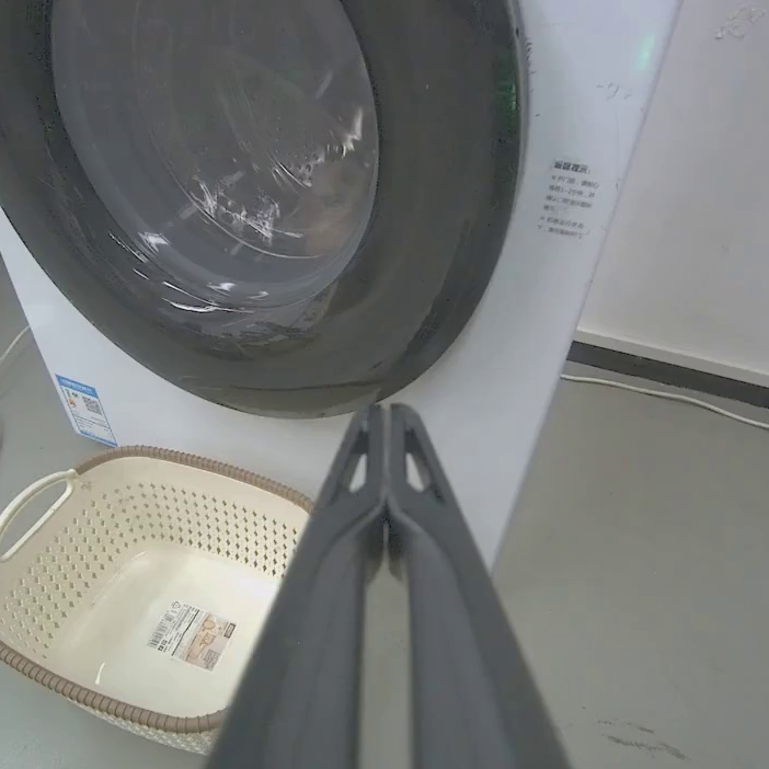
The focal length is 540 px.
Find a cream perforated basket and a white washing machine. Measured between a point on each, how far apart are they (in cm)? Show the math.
Cream perforated basket: at (115, 606), depth ~ 60.4 cm
White washing machine: at (300, 179), depth ~ 42.9 cm
Offset across the image ~ 47.7 cm
Depth offset = 60.4 - 42.9 = 17.5 cm
Total distance = sqrt(offset across the image**2 + depth offset**2) = sqrt(47.7**2 + 17.5**2) = 50.8 cm
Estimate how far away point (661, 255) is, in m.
0.848
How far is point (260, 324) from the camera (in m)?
0.469
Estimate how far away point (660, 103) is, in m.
0.733
